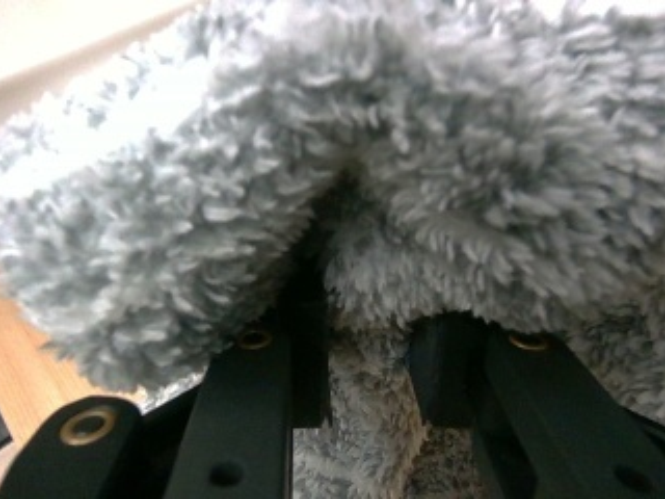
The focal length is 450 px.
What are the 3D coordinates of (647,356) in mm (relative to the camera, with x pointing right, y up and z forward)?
(62, -21, 91)

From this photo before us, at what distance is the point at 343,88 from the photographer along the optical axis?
0.186 ft

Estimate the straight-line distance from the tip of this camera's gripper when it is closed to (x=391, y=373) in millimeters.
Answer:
28

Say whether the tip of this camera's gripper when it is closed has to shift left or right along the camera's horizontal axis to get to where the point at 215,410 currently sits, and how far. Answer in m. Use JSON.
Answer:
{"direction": "left", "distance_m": 0.021}

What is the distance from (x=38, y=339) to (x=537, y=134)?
0.822 feet

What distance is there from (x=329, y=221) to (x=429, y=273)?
18 millimetres

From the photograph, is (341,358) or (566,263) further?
(341,358)

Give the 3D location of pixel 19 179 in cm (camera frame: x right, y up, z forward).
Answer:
(-4.6, 1.0, 6.4)

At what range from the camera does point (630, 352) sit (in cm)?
9.2

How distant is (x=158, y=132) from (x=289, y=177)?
0.018m

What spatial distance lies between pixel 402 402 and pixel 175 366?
0.161ft

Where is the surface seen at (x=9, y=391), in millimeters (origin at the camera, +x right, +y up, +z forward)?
(-156, -69, 211)

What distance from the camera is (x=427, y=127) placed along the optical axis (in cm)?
5.9

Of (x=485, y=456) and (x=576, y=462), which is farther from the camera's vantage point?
(x=485, y=456)

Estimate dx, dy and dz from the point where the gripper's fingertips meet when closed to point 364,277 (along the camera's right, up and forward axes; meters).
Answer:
(0.000, 0.004, -0.035)

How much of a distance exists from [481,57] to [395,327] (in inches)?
1.97

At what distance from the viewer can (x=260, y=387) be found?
0.063 meters

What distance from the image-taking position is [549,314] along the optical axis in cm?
7.3

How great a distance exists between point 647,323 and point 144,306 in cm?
9.3

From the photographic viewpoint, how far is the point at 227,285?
66mm

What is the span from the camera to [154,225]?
0.061 metres

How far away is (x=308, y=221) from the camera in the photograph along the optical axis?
0.067 m

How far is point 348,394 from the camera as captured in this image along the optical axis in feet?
0.305

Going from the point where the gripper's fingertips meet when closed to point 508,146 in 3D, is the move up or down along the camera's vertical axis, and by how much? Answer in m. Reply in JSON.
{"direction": "up", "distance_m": 0.022}

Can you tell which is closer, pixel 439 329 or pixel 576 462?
pixel 576 462
